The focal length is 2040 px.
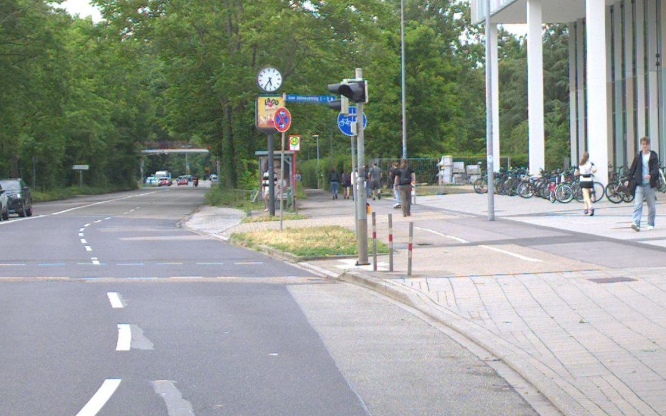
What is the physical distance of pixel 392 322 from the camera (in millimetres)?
21074

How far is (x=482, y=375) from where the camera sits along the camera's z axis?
1523cm

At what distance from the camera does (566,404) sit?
13553 mm

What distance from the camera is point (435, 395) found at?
1419 cm

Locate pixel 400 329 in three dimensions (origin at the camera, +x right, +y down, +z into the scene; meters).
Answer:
(0.67, 1.19, 20.20)

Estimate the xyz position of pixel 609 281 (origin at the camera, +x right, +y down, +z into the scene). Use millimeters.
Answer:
(3396, 895, 25043)

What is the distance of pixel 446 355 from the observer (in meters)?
17.3

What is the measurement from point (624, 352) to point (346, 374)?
2.57m

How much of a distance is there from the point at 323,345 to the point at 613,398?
5.16 m

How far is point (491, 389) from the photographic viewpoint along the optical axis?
1459 centimetres

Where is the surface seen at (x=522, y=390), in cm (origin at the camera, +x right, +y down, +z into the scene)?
(134, 128, 1433)

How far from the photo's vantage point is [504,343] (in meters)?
18.2

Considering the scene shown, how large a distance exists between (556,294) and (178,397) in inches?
413

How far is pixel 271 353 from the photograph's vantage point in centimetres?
1748

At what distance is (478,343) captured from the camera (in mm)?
18540

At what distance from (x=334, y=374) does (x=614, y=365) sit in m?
2.15
